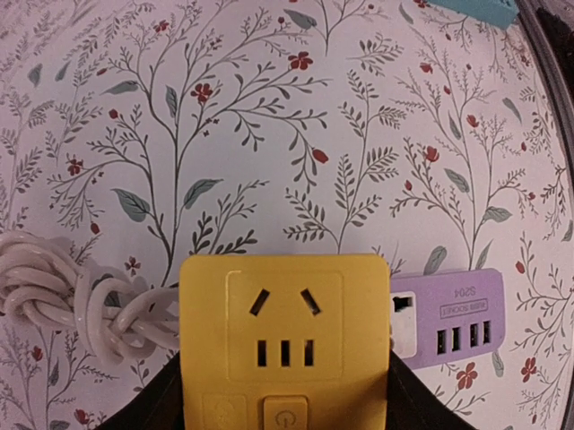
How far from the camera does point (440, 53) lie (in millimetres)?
219

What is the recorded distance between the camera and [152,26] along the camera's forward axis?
216mm

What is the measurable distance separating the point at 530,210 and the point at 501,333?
11.1cm

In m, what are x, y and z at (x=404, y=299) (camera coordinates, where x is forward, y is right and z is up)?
(0.140, 0.059, -0.044)

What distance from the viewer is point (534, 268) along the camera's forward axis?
17.5 centimetres

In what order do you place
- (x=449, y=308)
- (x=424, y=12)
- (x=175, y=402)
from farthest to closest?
(x=424, y=12) > (x=449, y=308) > (x=175, y=402)

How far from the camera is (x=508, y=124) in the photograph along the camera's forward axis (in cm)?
20.5

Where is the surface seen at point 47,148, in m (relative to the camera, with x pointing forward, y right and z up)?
(0.185, -0.183, 0.048)

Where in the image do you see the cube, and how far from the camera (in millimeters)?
(285, 340), 77 millimeters

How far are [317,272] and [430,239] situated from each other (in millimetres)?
128

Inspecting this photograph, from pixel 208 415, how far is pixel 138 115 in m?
0.19

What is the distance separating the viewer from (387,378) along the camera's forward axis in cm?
7.6

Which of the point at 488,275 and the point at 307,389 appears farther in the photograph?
the point at 488,275

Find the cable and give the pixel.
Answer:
[54,288]

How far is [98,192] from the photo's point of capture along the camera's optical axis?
0.18 metres

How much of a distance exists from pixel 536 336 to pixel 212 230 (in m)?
0.25

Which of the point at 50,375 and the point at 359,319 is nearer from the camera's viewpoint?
the point at 359,319

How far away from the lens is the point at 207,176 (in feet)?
0.60

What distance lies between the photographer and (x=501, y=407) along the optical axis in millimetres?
149
